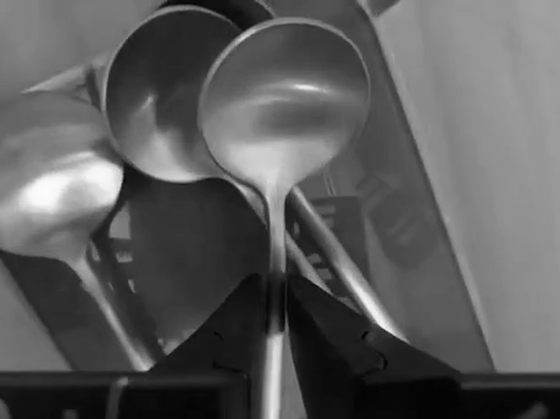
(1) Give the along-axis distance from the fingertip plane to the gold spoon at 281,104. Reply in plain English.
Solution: 7 mm more.
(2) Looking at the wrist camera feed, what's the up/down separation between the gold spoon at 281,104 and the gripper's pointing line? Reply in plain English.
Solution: That's 49 mm up, gripper frame.
